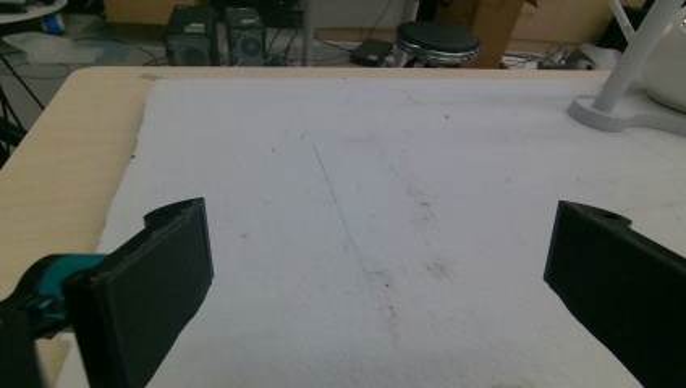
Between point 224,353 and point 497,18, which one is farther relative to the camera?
point 497,18

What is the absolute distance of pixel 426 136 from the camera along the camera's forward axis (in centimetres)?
32.3

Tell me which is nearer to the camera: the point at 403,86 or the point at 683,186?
the point at 683,186

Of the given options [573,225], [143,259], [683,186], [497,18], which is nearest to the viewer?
[143,259]

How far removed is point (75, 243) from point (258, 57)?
1.677 meters

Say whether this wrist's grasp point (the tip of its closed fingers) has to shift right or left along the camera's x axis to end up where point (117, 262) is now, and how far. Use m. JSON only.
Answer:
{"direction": "left", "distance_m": 0.047}

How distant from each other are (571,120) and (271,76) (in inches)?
13.52

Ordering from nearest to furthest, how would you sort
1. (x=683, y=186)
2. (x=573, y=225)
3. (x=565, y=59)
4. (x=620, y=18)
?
1. (x=573, y=225)
2. (x=683, y=186)
3. (x=620, y=18)
4. (x=565, y=59)

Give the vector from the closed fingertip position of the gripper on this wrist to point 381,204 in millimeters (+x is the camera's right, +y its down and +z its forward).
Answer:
(17, 0, 131)

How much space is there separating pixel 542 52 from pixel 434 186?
9.534 ft

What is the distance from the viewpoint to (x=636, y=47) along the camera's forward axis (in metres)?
0.340

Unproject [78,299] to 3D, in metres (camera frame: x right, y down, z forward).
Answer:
(-0.039, 0.016, 0.052)

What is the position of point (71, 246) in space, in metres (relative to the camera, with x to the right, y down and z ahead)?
(-0.162, 0.031, 0.209)

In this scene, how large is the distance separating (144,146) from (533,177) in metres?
0.313

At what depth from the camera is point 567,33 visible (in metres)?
2.510

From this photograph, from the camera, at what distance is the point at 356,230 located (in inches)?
8.77

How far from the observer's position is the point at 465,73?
19.03 inches

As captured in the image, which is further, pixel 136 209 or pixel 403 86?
pixel 403 86

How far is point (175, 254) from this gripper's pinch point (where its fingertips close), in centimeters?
6.0

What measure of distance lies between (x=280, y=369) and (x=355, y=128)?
22.0 cm

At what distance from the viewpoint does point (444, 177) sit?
278mm

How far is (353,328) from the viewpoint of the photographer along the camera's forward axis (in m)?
0.172

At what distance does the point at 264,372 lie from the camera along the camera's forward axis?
5.97 inches

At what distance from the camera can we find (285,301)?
179 millimetres

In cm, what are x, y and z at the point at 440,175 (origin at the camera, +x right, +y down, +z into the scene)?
(7.8, -1.5, 27.9)

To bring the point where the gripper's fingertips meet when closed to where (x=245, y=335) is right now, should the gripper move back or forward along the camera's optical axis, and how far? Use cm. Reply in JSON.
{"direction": "forward", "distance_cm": 5.0}

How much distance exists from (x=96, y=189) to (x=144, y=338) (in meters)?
0.234
